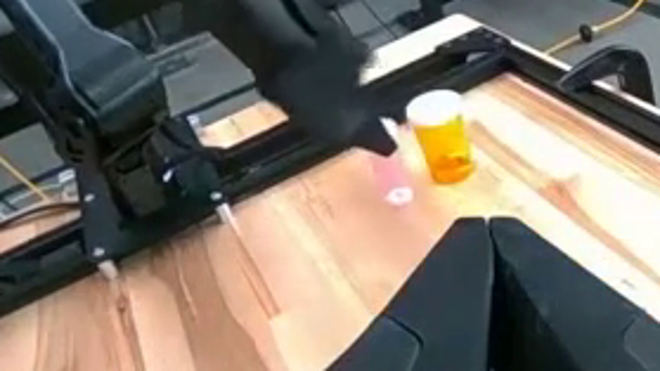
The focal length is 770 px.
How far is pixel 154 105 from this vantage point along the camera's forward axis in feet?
2.16

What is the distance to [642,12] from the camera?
269.2cm

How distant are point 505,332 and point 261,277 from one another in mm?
535

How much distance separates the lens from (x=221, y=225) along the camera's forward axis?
69.5 centimetres

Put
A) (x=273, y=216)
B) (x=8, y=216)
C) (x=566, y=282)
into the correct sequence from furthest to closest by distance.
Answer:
(x=8, y=216) → (x=273, y=216) → (x=566, y=282)

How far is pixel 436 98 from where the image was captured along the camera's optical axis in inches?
24.71

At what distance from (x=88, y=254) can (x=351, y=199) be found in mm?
227

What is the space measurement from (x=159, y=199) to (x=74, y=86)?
5.06 inches

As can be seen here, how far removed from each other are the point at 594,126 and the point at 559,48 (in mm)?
2172

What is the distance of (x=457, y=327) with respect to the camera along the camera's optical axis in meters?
0.07

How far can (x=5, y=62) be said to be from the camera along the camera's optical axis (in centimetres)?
98.1

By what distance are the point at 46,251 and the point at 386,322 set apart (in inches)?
27.35

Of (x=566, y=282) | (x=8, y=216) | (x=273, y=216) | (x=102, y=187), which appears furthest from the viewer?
(x=8, y=216)

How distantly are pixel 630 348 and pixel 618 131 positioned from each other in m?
0.59

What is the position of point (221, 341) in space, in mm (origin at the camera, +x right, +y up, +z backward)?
(-74, -109, -566)

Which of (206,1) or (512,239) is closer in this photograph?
(512,239)

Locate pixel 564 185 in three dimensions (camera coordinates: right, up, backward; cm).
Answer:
(18.3, 0.0, -58.1)

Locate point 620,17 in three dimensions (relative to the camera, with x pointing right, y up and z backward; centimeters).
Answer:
(109.3, 62.8, -272.8)

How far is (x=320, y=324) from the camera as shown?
1.793ft

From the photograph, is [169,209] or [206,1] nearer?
[206,1]

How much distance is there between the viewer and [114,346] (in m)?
0.61

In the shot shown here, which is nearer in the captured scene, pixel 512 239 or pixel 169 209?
pixel 512 239

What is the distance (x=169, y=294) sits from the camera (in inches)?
25.04
